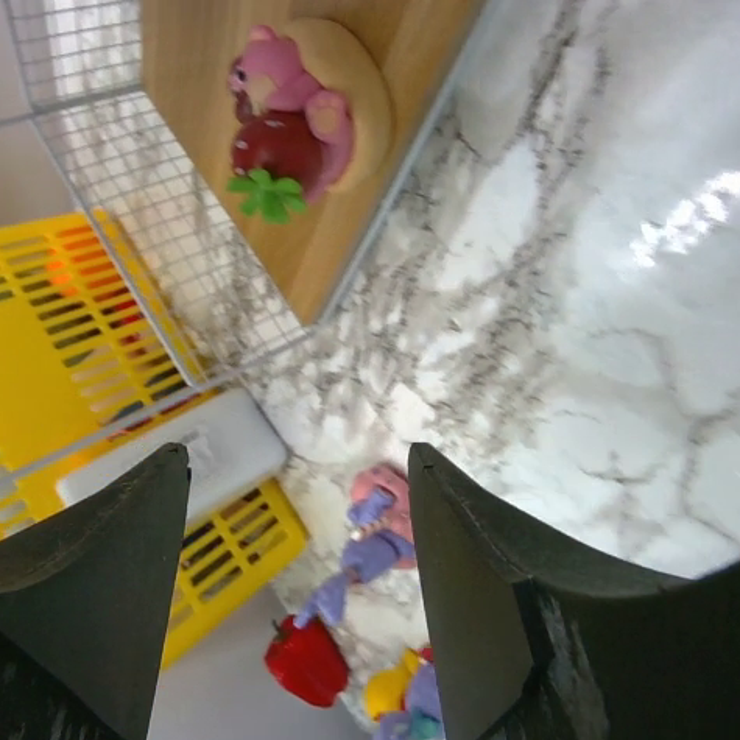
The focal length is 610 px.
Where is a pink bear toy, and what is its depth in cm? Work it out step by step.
Location: (267, 74)
Endpoints: (243, 51), (345, 170)
Size in pixels = sqrt((345 - 243)**2 + (170 - 51)**2) = 157 px
Physical size ~ 5.2 cm
Distance = focal length * physical size / size in pixels = 610 * 5.2 / 157 = 20.2 cm
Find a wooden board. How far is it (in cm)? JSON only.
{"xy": [195, 38], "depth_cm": 29.6}
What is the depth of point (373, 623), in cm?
51.9
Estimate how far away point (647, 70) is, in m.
0.15
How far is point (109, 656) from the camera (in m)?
0.09
